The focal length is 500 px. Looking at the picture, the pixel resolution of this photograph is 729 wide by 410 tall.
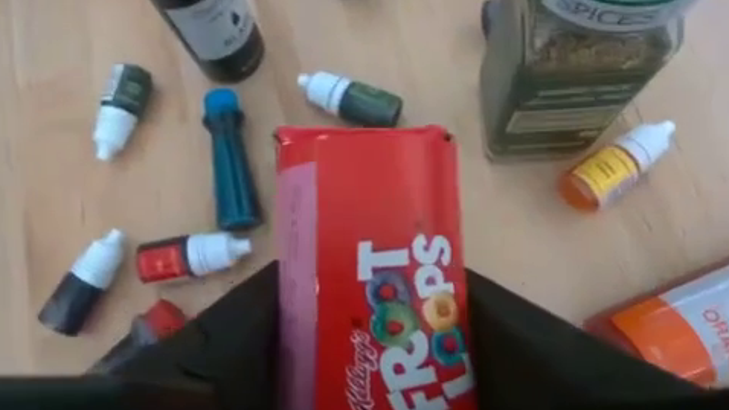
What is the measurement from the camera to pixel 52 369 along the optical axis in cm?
21.0

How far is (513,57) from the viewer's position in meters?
0.152

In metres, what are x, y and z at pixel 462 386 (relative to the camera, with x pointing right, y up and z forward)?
(0.015, -0.028, 0.079)

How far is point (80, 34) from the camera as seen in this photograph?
0.854 ft

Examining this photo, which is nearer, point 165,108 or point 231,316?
point 231,316

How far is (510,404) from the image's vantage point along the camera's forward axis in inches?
2.98

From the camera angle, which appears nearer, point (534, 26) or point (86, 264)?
point (534, 26)

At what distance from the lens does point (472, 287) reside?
0.091m

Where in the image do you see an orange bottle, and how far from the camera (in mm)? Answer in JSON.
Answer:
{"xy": [719, 322], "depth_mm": 163}

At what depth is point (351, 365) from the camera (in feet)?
0.245

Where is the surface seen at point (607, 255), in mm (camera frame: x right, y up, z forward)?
(96, -20, 204)

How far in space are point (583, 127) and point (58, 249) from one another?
23.4cm

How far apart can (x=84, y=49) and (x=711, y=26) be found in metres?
0.307

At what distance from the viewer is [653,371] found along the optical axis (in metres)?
0.064

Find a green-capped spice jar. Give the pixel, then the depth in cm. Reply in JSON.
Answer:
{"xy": [600, 23], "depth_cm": 12.3}

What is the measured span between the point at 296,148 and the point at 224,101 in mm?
152

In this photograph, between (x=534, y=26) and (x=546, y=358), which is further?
(x=534, y=26)

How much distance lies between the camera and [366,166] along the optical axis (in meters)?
0.080

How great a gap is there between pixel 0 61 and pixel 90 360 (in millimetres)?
179
